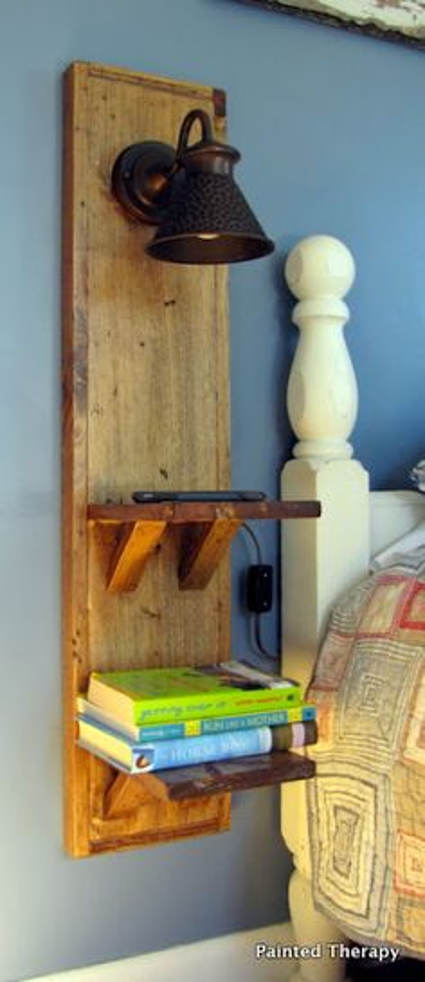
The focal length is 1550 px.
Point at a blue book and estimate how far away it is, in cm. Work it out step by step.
Position in the image: (193, 723)
Edges: (78, 718), (314, 718)
Size in pixels = 314 - 78 = 236 px
True size ~ 22.9 cm
Distance from the camera = focal length * true size / size in pixels = 1550 * 22.9 / 236 = 150.4 cm
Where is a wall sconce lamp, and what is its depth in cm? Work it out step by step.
Position in the image: (189, 199)
Edges: (135, 145), (249, 258)
Size in pixels = sqrt((249 - 135)**2 + (258 - 145)**2) = 161 px
True size ~ 15.9 cm
Distance from the camera = focal length * true size / size in pixels = 1550 * 15.9 / 161 = 153.1 cm
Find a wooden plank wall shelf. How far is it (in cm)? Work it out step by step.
Position in the image: (150, 447)
Edges: (117, 69), (155, 842)
Size in pixels = sqrt((155 - 117)**2 + (842 - 69)**2) = 774 px
True size ~ 81.8 cm
Distance from the camera = focal length * true size / size in pixels = 1550 * 81.8 / 774 = 163.8 cm
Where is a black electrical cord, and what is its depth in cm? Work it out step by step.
Position in the image: (253, 615)
Edges: (245, 523), (263, 656)
Size in pixels = sqrt((263 - 245)**2 + (656 - 523)**2) = 134 px
True size ~ 15.2 cm
Distance from the camera = focal length * true size / size in pixels = 1550 * 15.2 / 134 = 175.8 cm
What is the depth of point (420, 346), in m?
1.881
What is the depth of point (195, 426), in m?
1.686
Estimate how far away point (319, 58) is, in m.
1.814
